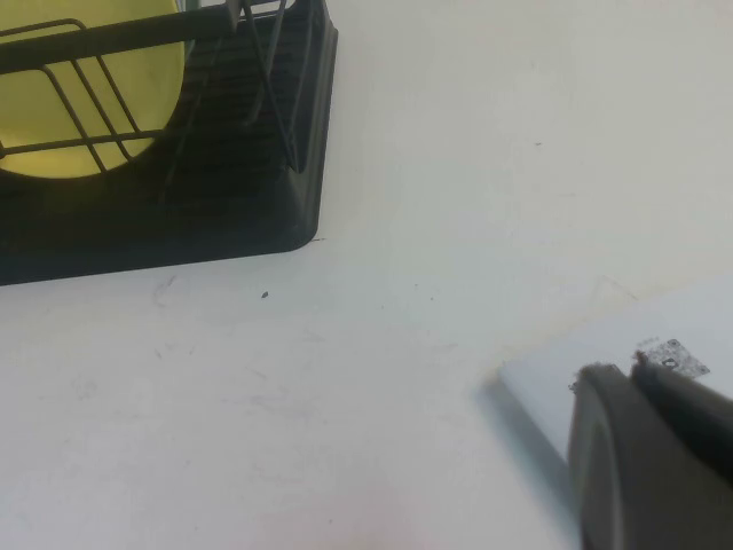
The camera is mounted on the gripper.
[request] Find the depth of the flat white sheet at <682, 323>. [cm] Leave out the unit.
[reply] 29
[request] The flat white sheet at <682, 323> is how far from the spot at pixel <525, 322>? [cm] Leave out the unit.
[reply] 6
[request] Need depth of the spot at pixel <395, 385> from the camera. [cm] Leave out the unit.
[reply] 29
[request] Give the depth of the spot at pixel <54, 272> relative to the camera. [cm] Leave out the unit.
[reply] 39
[request] Need the farther of the spot at pixel <58, 172> and the spot at pixel <225, 453> from the camera.
[reply] spot at pixel <58, 172>
[request] Work out how far the spot at pixel <119, 528> is from the spot at pixel <463, 360>. [cm] Leave out the unit.
[reply] 15
[request] I need to know which of the spot at pixel <525, 322> and the spot at pixel <119, 528> is farther from the camera.
[reply] spot at pixel <525, 322>
[request] Say the depth of the spot at pixel <463, 360>. [cm] Leave out the unit.
[reply] 30
